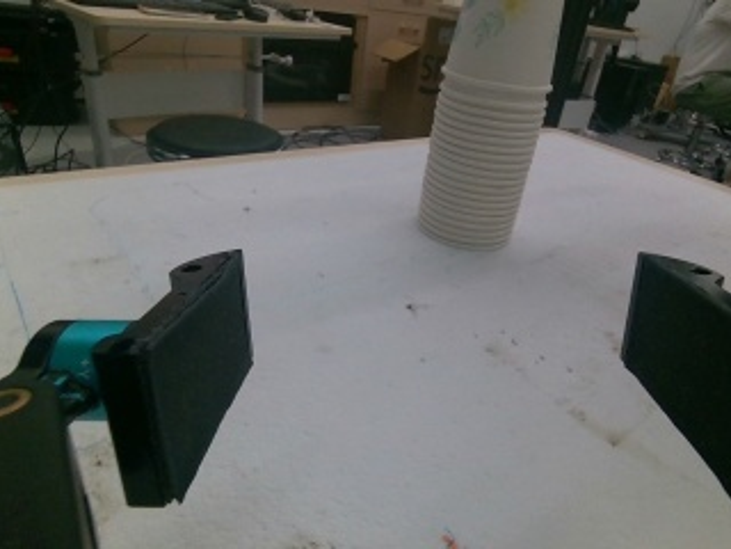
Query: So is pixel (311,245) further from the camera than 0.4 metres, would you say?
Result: no
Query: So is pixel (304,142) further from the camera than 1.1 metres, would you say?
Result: yes
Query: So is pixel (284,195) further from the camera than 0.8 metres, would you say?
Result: no
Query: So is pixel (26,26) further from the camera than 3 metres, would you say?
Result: no
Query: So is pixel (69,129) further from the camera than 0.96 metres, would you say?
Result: yes
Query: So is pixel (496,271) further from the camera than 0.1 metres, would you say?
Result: yes
